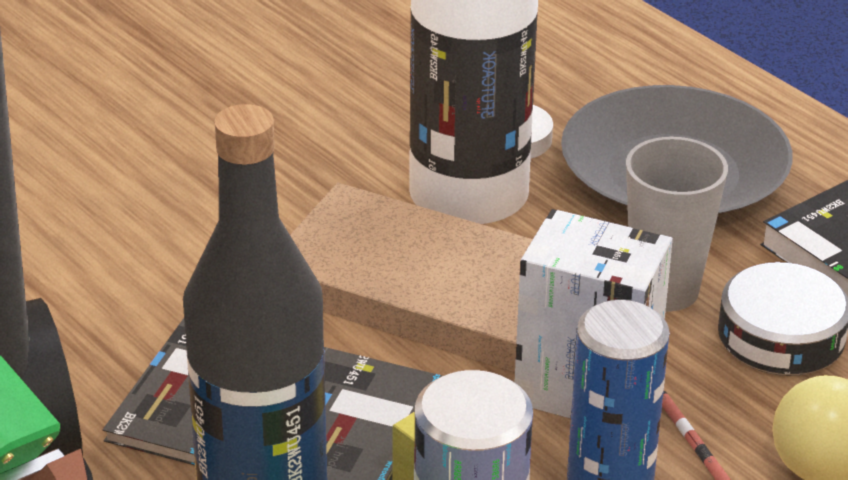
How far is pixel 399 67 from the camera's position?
5.524 ft

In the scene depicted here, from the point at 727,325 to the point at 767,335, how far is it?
3.3cm

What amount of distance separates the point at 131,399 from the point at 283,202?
24.6cm

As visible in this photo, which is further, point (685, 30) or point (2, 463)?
point (685, 30)

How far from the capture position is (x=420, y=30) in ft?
4.727

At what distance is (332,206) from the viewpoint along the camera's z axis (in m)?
1.486

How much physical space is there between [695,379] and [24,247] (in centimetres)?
48.1

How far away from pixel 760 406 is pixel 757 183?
234 mm

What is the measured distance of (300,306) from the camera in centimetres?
112.3

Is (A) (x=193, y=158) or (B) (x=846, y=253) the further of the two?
(A) (x=193, y=158)

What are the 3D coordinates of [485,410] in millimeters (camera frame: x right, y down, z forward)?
(34, 95, 1168)

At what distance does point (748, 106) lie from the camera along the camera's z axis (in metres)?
1.598

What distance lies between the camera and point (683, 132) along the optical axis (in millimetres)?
1604

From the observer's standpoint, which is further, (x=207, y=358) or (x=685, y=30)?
(x=685, y=30)

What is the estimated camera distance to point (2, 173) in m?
1.044

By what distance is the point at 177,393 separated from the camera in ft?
4.421

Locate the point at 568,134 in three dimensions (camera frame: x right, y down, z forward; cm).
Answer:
(10.8, -7.9, 156.6)

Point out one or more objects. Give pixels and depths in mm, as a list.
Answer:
- plate (684,115): 1610 mm
- cup (677,209): 1374 mm
